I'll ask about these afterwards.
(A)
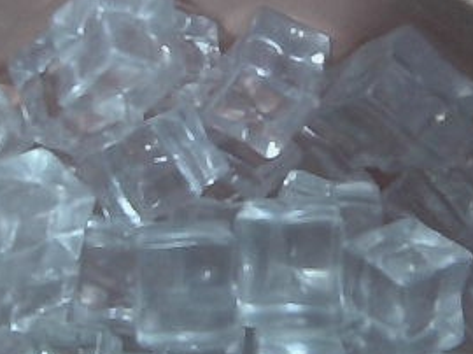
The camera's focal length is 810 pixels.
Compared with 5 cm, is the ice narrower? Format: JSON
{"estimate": true}

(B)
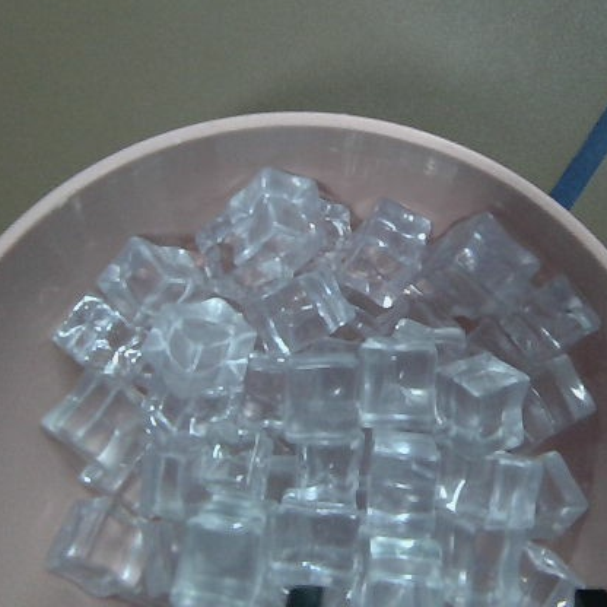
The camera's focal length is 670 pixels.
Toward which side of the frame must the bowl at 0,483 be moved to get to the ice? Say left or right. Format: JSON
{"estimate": "right"}

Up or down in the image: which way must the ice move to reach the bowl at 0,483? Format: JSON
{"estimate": "down"}

